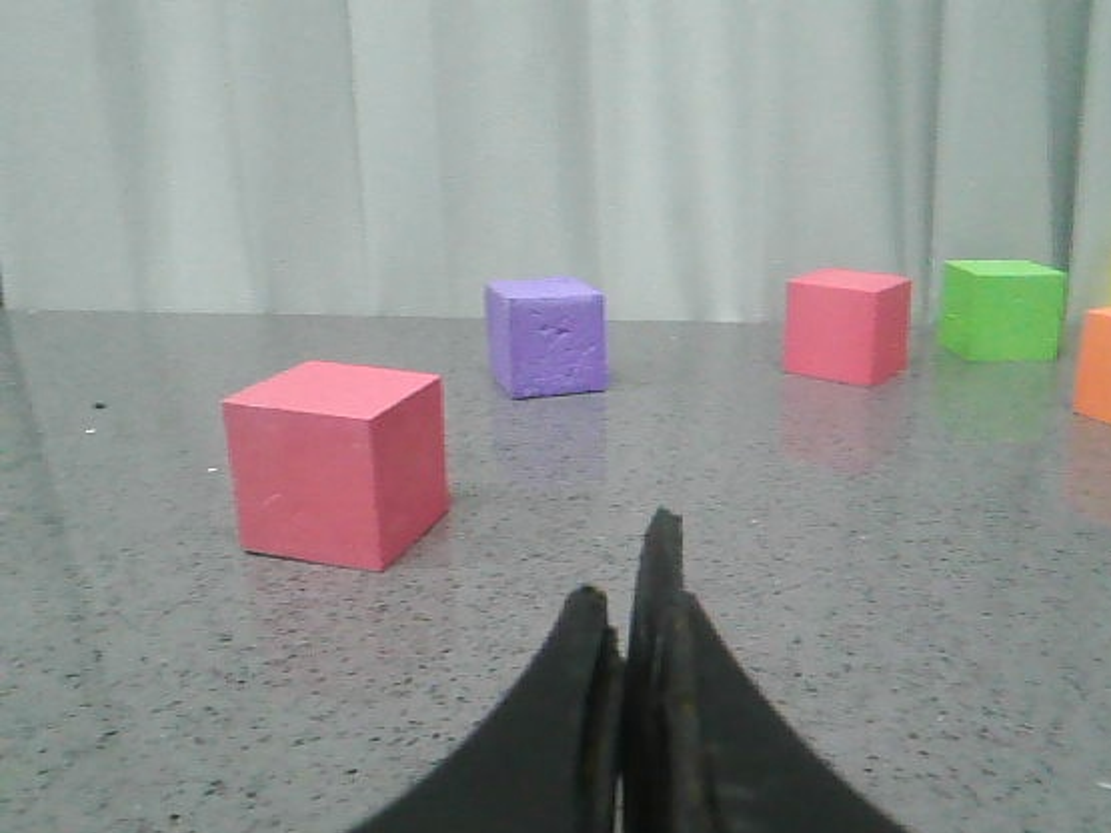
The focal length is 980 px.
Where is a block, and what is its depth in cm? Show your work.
Pixel: (335, 445)
Endpoints: (232, 472), (442, 460)
Size in the image = sqrt((442 - 232)^2 + (472 - 460)^2) = 210 px
Actual size ≈ 7.9 cm
Distance from the camera = focal length * actual size / size in the image = 980 * 7.9 / 210 = 36.9 cm
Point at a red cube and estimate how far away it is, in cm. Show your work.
Pixel: (847, 315)
Endpoints: (787, 322), (906, 331)
Size in the image = sqrt((906 - 787)^2 + (331 - 322)^2) = 119 px
Actual size ≈ 7.7 cm
Distance from the camera = focal length * actual size / size in the image = 980 * 7.7 / 119 = 63.4 cm
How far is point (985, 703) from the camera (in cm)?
29.3
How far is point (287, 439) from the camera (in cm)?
35.9
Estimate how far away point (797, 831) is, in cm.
6.9
